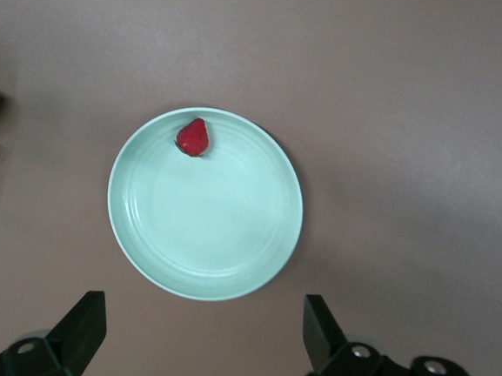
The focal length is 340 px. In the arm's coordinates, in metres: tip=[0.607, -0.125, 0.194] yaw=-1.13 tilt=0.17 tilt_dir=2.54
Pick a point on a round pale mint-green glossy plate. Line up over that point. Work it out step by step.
Round pale mint-green glossy plate: pixel (207, 224)
Where the gripper would land: (243, 213)
Gap right in the image ≈ -0.039 m
Gap up in the image ≈ -0.015 m
Image right, in the arm's axes = (cos(yaw), sin(yaw)) = (cos(-1.13), sin(-1.13)) = (0.427, -0.904)
Image up, in the arm's axes = (-sin(yaw), cos(yaw)) = (0.904, 0.427)
Move = gap right × image right + gap up × image up = -0.039 × (0.427, -0.904) + (-0.015) × (0.904, 0.427) = (-0.030, 0.029) m
Target = tip + move = (0.607, -0.125) + (-0.030, 0.029) = (0.577, -0.096) m
Length of the move = √((-0.030)² + 0.029²) = 0.042 m
Lined up before moving (within 0.02 m)? 0.042 ≥ 0.02, so no
